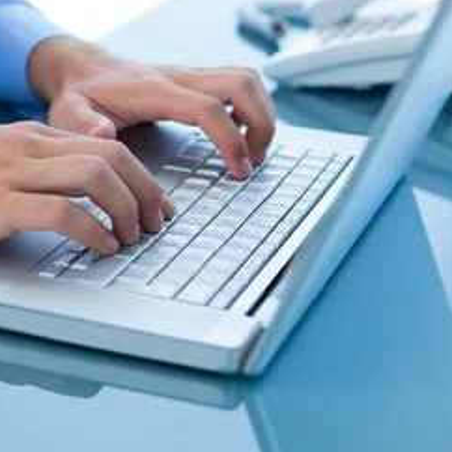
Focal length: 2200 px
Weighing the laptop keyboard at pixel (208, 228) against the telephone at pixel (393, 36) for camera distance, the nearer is the laptop keyboard.
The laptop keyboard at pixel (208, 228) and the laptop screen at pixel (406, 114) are 0.170 metres apart.
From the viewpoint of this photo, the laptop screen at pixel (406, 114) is 1.034 metres away.
